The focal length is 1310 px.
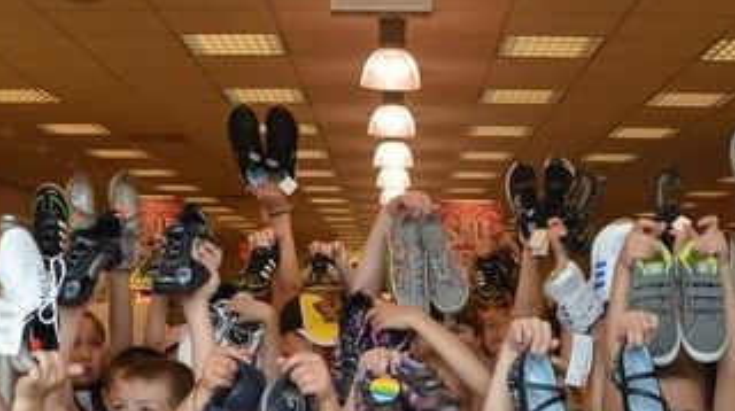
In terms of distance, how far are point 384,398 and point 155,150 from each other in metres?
11.1

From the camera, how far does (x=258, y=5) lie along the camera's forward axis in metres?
7.42

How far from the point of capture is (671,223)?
263 cm

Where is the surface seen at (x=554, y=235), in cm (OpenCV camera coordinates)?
(41, 7, 290)

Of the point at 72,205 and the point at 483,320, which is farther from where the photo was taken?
the point at 483,320

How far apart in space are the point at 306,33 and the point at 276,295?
4915 millimetres

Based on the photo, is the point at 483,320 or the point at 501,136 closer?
the point at 483,320

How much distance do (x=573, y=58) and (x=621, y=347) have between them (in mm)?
6697

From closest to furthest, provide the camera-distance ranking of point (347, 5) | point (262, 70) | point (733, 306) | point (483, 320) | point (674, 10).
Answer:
point (733, 306) → point (483, 320) → point (347, 5) → point (674, 10) → point (262, 70)

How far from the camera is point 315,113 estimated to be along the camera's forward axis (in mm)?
11237

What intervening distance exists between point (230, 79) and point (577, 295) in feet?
23.5

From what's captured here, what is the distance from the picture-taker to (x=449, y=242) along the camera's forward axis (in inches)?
127

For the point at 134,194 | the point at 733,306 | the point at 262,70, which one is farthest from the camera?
the point at 262,70

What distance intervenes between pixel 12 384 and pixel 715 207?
618 inches

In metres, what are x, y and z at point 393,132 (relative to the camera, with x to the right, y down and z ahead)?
(0.15, -0.43, 7.76)

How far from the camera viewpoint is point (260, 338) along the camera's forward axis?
2.84m

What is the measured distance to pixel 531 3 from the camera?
7373mm

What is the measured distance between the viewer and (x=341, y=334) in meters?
2.96

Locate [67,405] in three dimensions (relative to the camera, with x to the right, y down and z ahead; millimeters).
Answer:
(-654, 435, 2828)

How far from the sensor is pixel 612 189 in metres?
16.1

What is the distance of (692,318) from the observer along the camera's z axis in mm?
2460

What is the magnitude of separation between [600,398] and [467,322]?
109cm

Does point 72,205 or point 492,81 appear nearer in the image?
point 72,205
